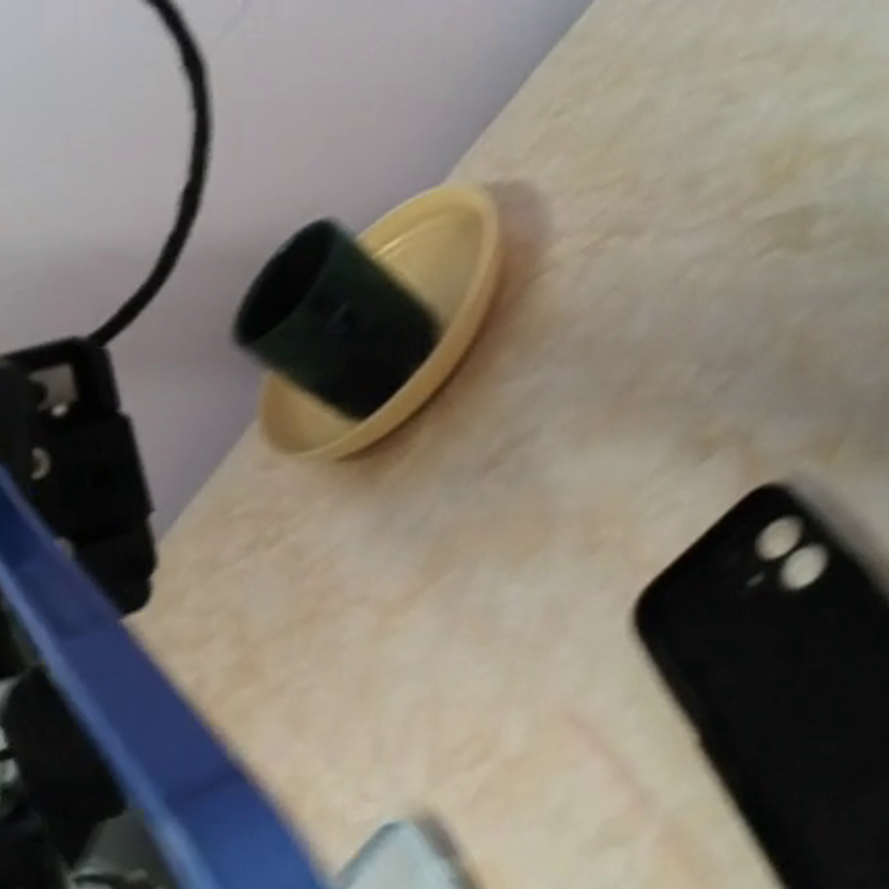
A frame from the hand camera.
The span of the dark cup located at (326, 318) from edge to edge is 0.078 m.
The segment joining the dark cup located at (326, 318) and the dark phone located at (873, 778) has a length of 0.357 m.
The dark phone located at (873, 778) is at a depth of 0.276 m.
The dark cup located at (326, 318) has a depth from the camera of 0.542 m.
